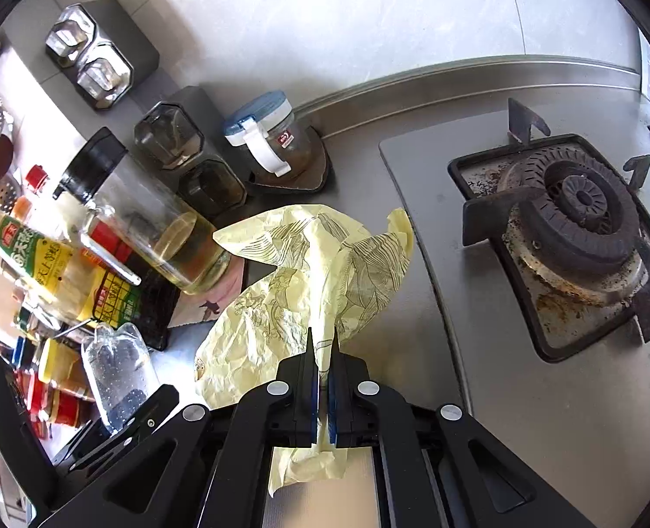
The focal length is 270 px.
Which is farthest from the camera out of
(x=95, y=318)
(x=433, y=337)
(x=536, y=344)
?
(x=95, y=318)

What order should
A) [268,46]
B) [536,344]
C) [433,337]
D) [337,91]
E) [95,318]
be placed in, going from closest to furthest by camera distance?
1. [536,344]
2. [433,337]
3. [95,318]
4. [268,46]
5. [337,91]

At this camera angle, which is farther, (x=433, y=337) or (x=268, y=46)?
(x=268, y=46)

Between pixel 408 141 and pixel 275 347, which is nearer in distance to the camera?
pixel 275 347

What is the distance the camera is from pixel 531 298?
0.438 ft

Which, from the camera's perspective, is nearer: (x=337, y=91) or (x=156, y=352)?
(x=156, y=352)

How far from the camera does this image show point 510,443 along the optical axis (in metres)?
0.10

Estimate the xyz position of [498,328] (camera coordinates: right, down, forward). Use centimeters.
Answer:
(10.6, 3.8, 13.4)

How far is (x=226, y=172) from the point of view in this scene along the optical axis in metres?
0.29

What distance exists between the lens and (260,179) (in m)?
0.30

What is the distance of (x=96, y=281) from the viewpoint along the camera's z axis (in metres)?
0.20

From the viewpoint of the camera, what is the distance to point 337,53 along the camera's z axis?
27.0cm

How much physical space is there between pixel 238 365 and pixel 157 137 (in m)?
0.26

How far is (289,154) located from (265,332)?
0.694 feet

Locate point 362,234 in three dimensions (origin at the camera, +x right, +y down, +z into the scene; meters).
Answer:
(0.017, -0.014, 0.124)

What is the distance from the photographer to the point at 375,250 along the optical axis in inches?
4.72

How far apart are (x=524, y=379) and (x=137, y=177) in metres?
0.31

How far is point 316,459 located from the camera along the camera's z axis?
0.10m

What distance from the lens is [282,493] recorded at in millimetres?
131

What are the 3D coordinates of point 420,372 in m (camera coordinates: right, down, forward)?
(0.060, 0.067, 0.149)

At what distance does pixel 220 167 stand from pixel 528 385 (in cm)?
35.4

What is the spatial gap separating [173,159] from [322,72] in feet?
0.73

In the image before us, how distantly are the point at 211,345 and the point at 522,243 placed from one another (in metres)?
0.22
